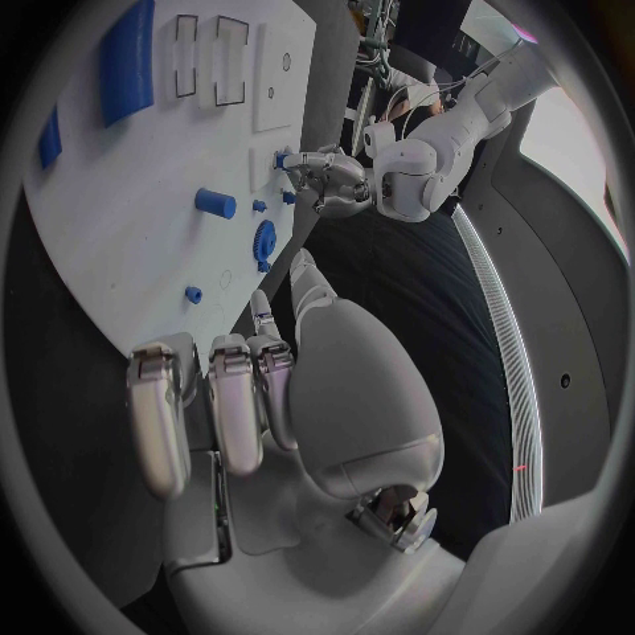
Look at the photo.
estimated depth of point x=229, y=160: 14.4 cm
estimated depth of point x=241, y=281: 26.4 cm
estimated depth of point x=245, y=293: 28.8 cm
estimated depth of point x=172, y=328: 13.9 cm
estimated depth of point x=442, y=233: 175.9 cm
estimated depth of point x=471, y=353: 87.7 cm
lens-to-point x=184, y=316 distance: 15.2 cm
